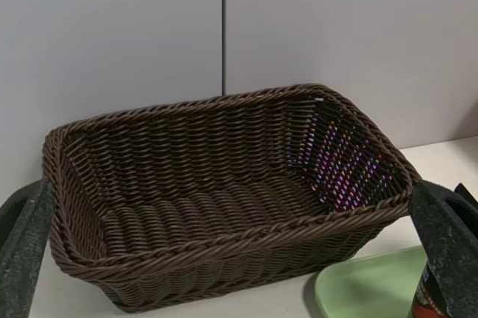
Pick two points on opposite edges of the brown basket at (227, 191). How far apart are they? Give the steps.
Real size ≈ 18.9 cm
Edges: (213, 98), (248, 287)
Size in the image = √((248 - 213)² + (287 - 98)²) = 192 px
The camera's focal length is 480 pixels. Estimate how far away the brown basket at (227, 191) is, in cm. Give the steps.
Depth = focal length × real size / size in the image = 480 × 18.9 / 192 = 47.2 cm
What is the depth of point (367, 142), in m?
0.43
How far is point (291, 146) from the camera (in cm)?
52.1
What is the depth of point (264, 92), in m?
0.49
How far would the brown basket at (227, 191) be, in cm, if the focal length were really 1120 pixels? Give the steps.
Depth = focal length × real size / size in the image = 1120 × 18.9 / 192 = 110.2 cm
